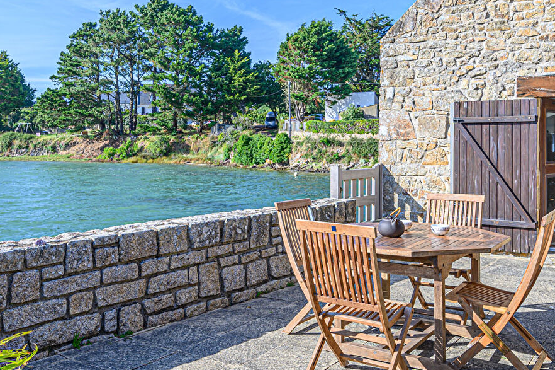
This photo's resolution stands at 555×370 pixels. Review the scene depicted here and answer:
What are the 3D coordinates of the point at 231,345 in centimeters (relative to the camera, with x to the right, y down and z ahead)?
(-29, 101, 356)

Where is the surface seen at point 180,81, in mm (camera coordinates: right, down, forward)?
(-6980, -7448, 39003)

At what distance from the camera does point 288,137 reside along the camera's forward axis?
3240 centimetres

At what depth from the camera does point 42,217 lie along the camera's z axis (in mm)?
14892

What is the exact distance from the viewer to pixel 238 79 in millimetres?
38477

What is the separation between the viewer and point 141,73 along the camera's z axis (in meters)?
44.6

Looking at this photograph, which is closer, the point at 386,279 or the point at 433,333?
the point at 433,333

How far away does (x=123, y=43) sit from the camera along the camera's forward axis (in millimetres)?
43762

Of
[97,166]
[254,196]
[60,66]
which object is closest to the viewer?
[254,196]

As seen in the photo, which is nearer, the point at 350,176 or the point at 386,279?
the point at 386,279

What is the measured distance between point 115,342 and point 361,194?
4075 mm

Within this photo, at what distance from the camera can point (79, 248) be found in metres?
3.41

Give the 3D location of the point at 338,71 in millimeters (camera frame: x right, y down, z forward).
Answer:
(4280, -7949, 38064)

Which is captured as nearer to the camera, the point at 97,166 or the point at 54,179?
the point at 54,179

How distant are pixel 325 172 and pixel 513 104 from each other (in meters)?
23.5

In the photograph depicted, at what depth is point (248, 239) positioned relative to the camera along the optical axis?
4.63 m

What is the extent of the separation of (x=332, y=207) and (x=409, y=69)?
252cm

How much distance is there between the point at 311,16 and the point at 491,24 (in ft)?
112

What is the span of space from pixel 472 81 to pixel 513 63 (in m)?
0.50

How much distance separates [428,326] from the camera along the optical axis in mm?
3630

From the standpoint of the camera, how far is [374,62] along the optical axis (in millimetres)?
43888

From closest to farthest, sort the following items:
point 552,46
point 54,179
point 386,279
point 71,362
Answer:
1. point 71,362
2. point 386,279
3. point 552,46
4. point 54,179

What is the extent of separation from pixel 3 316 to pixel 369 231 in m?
2.10
